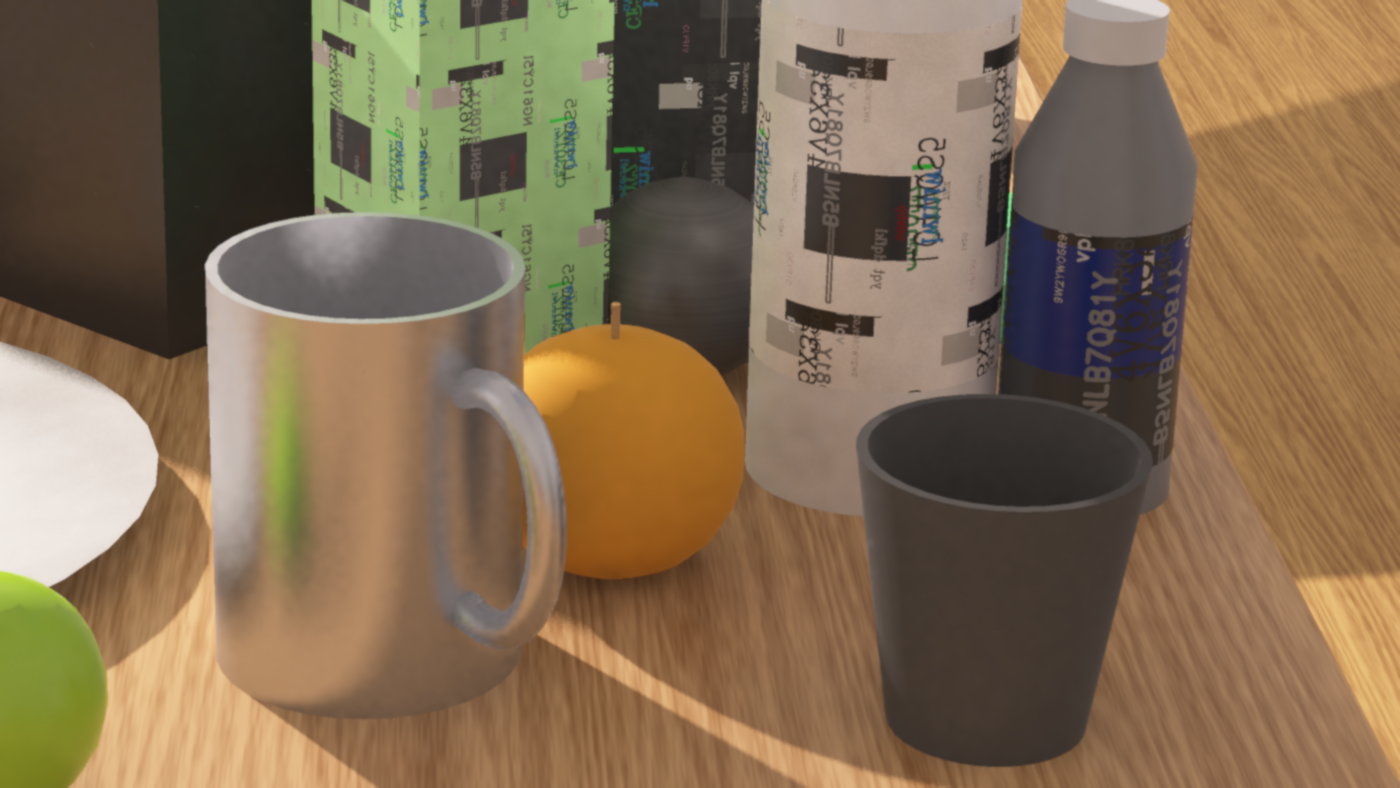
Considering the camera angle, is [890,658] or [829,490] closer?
[890,658]

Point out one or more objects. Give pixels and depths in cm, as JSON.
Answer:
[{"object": "bottle", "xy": [1103, 232], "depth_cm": 100.6}, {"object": "mug", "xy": [375, 465], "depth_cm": 88.3}]

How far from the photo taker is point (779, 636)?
3.158 feet

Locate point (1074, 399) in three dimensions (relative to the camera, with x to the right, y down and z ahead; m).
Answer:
(0.111, 0.002, 1.026)

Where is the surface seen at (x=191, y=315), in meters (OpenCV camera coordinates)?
(-0.167, -0.026, 1.140)

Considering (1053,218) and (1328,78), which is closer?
(1053,218)

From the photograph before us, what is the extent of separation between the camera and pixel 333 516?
2.915 ft

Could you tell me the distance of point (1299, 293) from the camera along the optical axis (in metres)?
3.36

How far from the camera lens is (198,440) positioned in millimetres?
1077

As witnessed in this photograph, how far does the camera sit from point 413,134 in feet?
3.40

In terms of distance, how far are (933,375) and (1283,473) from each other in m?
1.98

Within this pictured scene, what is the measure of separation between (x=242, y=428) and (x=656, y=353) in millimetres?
134

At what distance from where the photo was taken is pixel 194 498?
3.401 feet

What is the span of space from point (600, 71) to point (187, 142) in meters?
0.14

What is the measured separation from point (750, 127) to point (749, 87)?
0.01 metres

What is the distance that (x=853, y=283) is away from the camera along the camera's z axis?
1.01 meters

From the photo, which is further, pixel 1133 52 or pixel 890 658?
pixel 1133 52

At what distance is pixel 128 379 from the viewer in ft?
3.68
